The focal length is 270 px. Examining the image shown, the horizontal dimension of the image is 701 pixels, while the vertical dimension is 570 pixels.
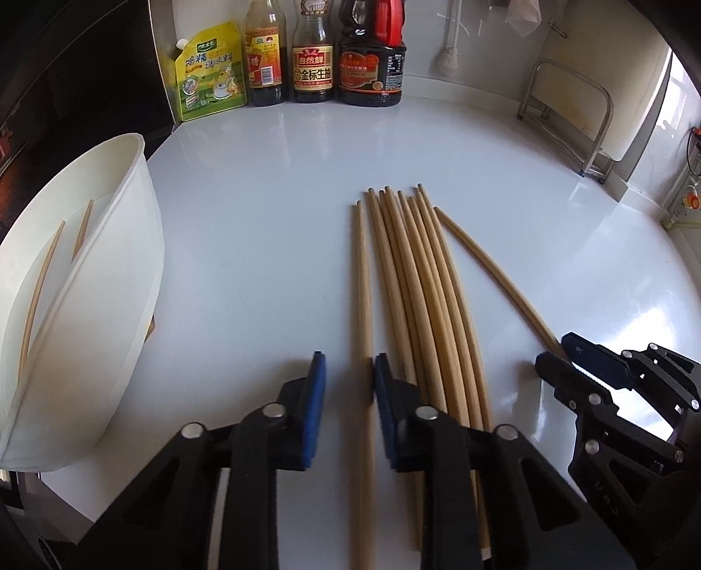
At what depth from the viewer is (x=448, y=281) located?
0.501ft

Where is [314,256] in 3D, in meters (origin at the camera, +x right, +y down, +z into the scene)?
(-0.022, -0.023, 0.167)

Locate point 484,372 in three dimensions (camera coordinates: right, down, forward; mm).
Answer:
(73, 42, 128)

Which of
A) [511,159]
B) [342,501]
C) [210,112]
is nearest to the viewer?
[342,501]

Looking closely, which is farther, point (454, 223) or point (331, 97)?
point (331, 97)

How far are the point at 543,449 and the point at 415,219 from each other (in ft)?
0.569

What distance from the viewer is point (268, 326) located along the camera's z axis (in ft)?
0.460

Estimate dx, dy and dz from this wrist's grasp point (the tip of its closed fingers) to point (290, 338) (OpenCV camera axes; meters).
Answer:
(-0.031, -0.012, 0.007)

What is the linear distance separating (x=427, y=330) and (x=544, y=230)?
6.67 inches

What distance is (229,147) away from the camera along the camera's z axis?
0.835ft

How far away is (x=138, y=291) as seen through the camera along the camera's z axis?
0.356ft

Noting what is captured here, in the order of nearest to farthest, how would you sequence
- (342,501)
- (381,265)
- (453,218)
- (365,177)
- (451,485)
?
(451,485)
(342,501)
(381,265)
(453,218)
(365,177)

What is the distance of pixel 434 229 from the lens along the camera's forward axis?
0.179 m

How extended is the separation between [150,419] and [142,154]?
15.1cm

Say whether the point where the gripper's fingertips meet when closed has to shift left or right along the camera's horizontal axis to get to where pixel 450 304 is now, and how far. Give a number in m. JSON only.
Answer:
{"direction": "right", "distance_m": 0.058}

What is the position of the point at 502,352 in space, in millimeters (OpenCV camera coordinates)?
(88, 34, 134)

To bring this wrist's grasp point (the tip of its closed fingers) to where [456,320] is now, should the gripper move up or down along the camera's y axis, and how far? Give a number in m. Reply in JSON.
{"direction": "up", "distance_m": 0.020}

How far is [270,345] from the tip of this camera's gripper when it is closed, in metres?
0.043

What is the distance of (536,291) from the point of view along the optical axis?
157 mm

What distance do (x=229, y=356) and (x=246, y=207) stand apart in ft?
0.393

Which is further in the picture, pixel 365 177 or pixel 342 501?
pixel 365 177

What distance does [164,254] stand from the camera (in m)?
0.153

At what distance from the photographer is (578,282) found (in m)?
0.164

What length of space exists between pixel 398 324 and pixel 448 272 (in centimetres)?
5.1

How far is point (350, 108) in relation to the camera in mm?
319

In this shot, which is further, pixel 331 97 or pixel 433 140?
pixel 331 97

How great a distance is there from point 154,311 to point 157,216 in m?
0.062
